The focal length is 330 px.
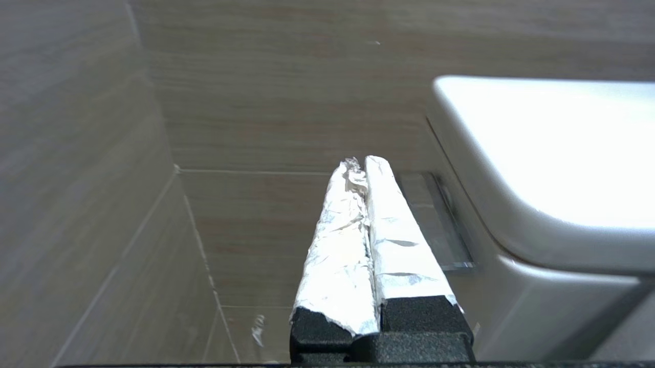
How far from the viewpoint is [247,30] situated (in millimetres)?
343

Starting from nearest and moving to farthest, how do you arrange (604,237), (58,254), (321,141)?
(604,237) → (58,254) → (321,141)

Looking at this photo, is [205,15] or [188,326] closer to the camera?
[205,15]

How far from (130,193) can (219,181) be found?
0.111 metres

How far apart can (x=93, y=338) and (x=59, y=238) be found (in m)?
0.109

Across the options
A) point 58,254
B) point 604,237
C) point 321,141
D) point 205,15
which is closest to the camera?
point 604,237

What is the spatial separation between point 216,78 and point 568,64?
0.397m

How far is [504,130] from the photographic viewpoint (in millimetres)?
206

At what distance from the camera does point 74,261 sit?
28.0 cm

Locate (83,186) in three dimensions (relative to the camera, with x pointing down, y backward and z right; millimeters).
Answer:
(-1, -290, -218)

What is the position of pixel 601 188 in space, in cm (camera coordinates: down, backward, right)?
(0.1, -15.8, 13.0)

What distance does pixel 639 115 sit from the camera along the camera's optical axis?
231 millimetres

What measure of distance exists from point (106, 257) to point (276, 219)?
225 millimetres

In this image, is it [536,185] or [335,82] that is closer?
[536,185]

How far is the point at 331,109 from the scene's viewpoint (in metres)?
0.398

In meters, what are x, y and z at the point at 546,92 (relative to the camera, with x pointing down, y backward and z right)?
(-0.076, -0.266, 0.175)

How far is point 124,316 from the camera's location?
1.167ft

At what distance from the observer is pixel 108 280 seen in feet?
1.076

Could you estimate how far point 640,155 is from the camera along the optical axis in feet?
0.611

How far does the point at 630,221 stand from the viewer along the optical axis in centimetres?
14.3

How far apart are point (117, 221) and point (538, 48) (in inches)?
19.29

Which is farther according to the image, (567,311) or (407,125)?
(407,125)

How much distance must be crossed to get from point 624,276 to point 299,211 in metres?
0.386
